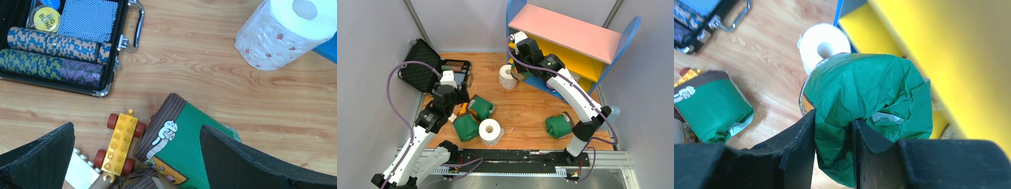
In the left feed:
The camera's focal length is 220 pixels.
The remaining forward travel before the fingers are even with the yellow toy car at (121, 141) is 9.4 cm.
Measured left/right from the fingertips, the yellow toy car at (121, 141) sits 2.7 cm to the left.
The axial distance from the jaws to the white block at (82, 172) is 4.9 cm.
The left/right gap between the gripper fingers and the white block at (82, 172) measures 8.6 cm to the left.
